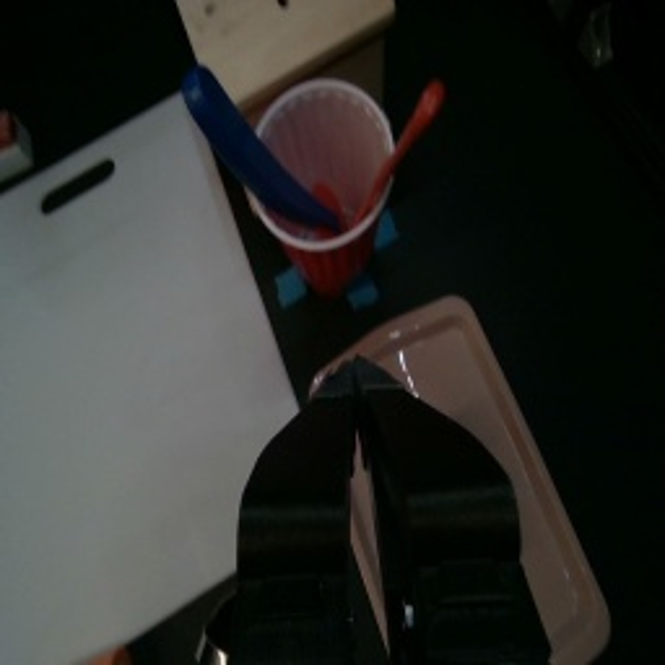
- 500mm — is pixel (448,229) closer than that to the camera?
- yep
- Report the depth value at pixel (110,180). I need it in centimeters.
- 43.6cm
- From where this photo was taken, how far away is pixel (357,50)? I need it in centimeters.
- 34.7cm
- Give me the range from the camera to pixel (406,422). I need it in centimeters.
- 9.6cm
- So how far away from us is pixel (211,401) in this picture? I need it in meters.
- 0.357m
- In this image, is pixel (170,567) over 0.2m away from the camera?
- yep
